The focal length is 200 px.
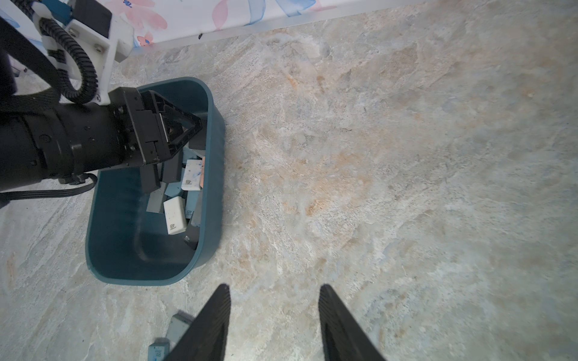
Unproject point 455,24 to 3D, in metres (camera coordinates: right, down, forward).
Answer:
(0.248, -0.200, 0.278)

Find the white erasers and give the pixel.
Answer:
(174,216)

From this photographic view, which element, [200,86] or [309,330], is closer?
[309,330]

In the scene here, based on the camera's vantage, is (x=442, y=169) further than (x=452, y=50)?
No

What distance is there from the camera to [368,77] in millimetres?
289

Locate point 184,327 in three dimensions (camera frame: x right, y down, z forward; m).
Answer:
(-0.114, 0.173, 0.256)

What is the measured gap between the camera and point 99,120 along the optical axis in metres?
0.182

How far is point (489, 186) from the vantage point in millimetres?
226

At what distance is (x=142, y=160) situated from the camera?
7.65 inches

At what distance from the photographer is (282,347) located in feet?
0.770

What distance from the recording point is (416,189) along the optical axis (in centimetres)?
24.1

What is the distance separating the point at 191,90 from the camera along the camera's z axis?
0.289 metres

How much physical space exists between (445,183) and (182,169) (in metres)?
0.345

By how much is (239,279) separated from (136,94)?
226 mm

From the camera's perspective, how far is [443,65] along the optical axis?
0.881 ft

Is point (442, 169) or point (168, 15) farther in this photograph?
point (168, 15)

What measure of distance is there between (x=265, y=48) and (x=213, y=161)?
0.706 feet

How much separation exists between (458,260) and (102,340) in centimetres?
46.5
